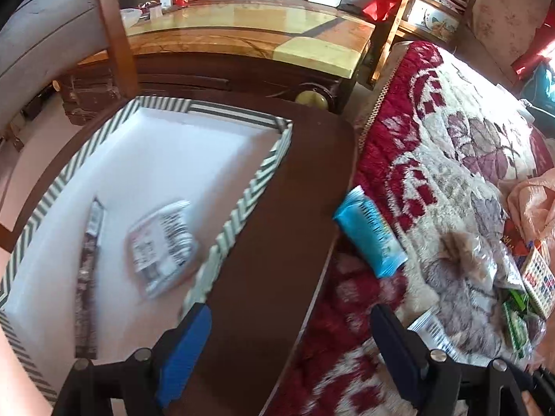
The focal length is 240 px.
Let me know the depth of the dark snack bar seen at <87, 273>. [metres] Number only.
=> 0.142
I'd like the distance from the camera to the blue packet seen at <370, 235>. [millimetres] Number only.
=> 193
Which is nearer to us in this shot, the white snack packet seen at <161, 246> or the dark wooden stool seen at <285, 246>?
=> white snack packet
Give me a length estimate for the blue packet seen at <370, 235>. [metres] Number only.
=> 0.080
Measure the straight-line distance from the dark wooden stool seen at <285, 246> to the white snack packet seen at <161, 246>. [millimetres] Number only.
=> 99
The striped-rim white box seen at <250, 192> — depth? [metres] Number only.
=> 0.175
